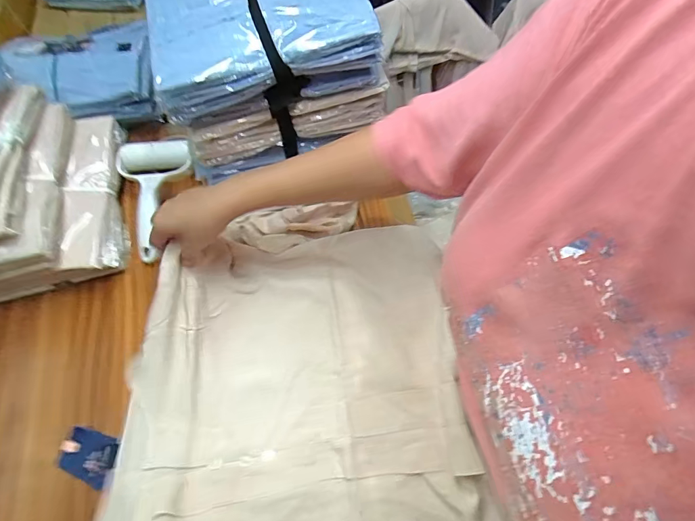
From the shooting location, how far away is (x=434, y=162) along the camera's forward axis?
0.35 m

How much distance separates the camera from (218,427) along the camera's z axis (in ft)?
1.61

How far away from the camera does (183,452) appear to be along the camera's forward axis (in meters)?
0.48

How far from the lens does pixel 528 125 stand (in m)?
0.24

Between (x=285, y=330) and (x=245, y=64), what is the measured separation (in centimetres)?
32.4

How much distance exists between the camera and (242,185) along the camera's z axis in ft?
1.37

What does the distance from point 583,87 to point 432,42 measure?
0.97 m

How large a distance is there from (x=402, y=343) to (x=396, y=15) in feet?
2.71

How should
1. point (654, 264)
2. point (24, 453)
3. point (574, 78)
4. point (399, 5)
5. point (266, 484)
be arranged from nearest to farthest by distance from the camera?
point (654, 264), point (574, 78), point (266, 484), point (24, 453), point (399, 5)

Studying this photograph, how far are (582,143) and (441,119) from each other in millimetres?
154

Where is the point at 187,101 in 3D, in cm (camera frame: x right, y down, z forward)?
(-17.6, -17.7, 44.1)

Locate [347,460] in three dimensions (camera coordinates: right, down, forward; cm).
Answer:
(0.0, 21.6, 46.9)

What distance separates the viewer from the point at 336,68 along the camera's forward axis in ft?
1.50

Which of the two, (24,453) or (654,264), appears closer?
(654,264)

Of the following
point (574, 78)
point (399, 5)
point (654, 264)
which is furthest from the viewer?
point (399, 5)

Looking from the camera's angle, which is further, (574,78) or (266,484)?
(266,484)

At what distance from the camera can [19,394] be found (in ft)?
1.80

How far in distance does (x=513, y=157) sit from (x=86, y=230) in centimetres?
54.1

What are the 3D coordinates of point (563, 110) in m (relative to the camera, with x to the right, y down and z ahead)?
(0.116, -0.081, 0.214)

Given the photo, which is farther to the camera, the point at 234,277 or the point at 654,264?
the point at 234,277

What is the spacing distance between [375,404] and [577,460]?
1.005 feet

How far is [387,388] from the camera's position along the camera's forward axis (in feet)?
1.64

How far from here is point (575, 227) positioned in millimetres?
211
